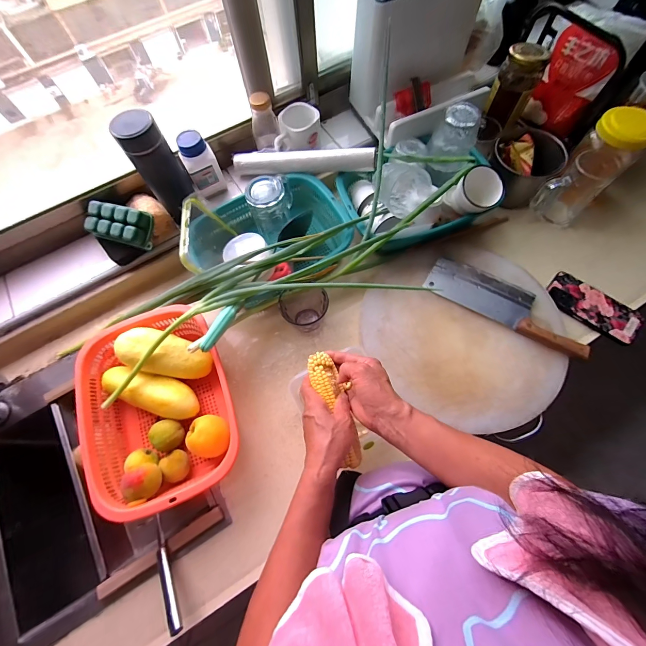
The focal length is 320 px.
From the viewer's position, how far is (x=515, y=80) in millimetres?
693

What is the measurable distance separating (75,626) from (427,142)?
40.40 inches

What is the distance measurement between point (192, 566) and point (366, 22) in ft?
3.27

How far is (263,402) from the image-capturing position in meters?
0.58

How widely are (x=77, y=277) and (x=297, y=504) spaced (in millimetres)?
621

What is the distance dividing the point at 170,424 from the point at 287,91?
0.73m

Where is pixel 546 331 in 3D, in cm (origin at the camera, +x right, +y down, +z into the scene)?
(39.7, 1.5, 56.0)

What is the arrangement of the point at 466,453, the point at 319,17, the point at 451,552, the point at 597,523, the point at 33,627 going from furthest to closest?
1. the point at 319,17
2. the point at 33,627
3. the point at 466,453
4. the point at 451,552
5. the point at 597,523

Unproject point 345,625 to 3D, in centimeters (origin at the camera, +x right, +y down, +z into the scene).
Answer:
(1.5, 19.5, 20.4)

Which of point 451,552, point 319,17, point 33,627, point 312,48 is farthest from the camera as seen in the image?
point 319,17

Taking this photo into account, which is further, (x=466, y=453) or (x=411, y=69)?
(x=411, y=69)

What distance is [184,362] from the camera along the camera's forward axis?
548mm

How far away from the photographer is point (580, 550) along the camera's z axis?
0.17 metres

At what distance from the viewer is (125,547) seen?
0.55 m

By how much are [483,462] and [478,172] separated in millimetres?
530

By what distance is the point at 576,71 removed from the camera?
66.4cm

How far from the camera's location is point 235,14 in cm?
52.9

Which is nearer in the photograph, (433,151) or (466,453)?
(466,453)

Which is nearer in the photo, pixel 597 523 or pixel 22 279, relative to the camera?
pixel 597 523

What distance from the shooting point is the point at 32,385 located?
2.077 ft

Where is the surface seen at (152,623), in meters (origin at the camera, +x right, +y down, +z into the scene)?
(-0.257, 0.453, 0.474)

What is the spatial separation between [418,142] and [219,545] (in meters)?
0.83

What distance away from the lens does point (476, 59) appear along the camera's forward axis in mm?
762
